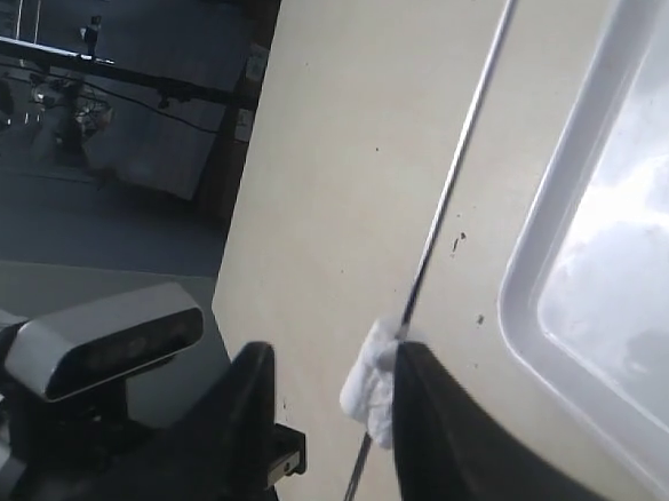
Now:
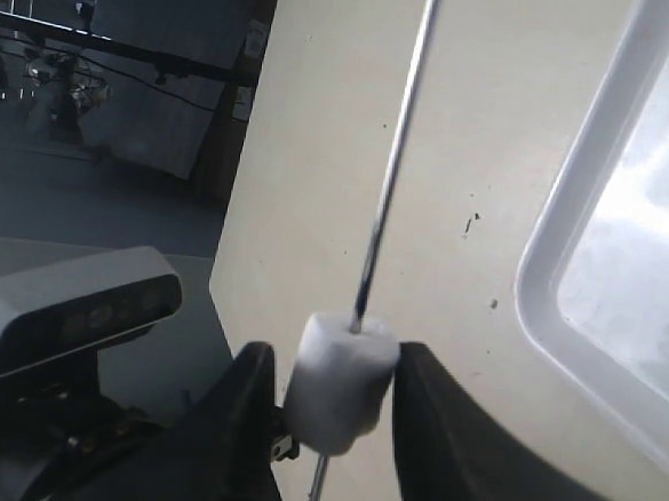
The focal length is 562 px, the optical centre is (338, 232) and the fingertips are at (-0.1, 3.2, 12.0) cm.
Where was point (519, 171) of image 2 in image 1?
[501, 192]
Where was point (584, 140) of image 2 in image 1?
[557, 164]
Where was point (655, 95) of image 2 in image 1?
[621, 121]
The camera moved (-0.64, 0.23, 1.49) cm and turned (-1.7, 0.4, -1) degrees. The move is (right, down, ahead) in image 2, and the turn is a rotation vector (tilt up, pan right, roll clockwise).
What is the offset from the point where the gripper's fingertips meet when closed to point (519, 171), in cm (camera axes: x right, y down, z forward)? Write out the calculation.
In image 1: (501, 192)
Lens distortion: small
Corrected for the turn = (501, 192) rotated by (1.7, -0.4, 1) degrees = (498, 178)
Parallax in x = 498 - 519 = -21 px
Pixels from centre = 498 - 338 = 160 px
Depth = (focal length * move right - pixels from centre * move ahead) / parallax = (562 * (-0.64) - 160 * 1.49) / (-21) = (-359.68 - 238.4) / (-21) = -598.08 / (-21) = 28.5 cm
Right of the camera = (x - centre x) * depth / focal length = (519 - 338) * 28.5 / 562 = 9.2 cm
Down from the camera = (y - centre y) * depth / focal length = (171 - 232) * 28.5 / 562 = -3.1 cm
Offset = (right, down, depth) - fingertips = (9.2, -3.1, 28.5) - (-0.1, 3.2, 12.0) = (9.3, -6.3, 16.5) cm
Between the fingers? no
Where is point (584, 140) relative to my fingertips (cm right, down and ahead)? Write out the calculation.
In image 1: (557, 164)
Lens distortion: small
Corrected for the turn = (557, 164) rotated by (1.7, -0.4, 1) degrees = (555, 151)
Parallax in x = 555 - 584 = -29 px
Pixels from centre = 555 - 338 = 217 px
Depth = (focal length * move right - pixels from centre * move ahead) / parallax = (562 * (-0.64) - 217 * 1.49) / (-29) = (-359.68 - 323.33) / (-29) = -683.01 / (-29) = 23.6 cm
Right of the camera = (x - centre x) * depth / focal length = (584 - 338) * 23.6 / 562 = 10.3 cm
Down from the camera = (y - centre y) * depth / focal length = (140 - 232) * 23.6 / 562 = -3.9 cm
Offset = (right, down, depth) - fingertips = (10.3, -3.9, 23.6) - (-0.1, 3.2, 12.0) = (10.4, -7.1, 11.6) cm
Between the fingers? no
